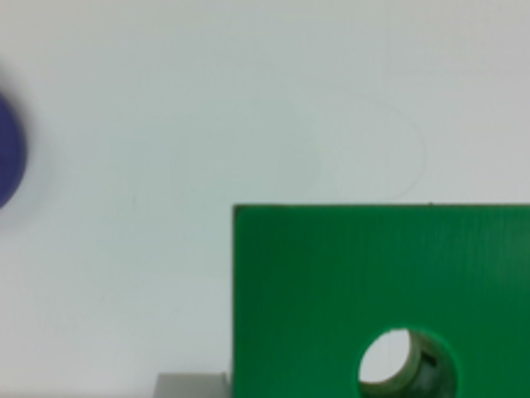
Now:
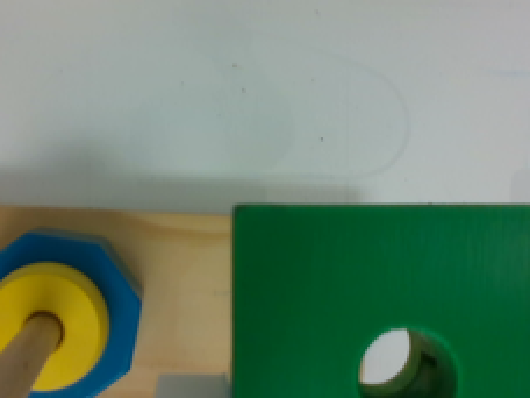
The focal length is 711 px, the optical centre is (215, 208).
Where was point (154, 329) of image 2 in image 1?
out of view
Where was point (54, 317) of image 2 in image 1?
out of view
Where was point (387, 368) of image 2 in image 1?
on the gripper
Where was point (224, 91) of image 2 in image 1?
hidden
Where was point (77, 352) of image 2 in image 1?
out of view
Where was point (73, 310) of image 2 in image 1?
out of view
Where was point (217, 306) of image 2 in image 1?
out of view
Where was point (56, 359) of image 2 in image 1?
out of view
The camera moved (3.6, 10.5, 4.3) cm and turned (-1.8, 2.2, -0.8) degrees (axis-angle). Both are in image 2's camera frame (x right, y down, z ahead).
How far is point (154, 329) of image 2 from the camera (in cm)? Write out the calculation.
In image 1: out of view, so can't triangulate
Depth by eye ≈ 31.7 cm
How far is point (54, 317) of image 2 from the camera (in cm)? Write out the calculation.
In image 1: out of view, so can't triangulate
Depth by eye ≈ 26.7 cm
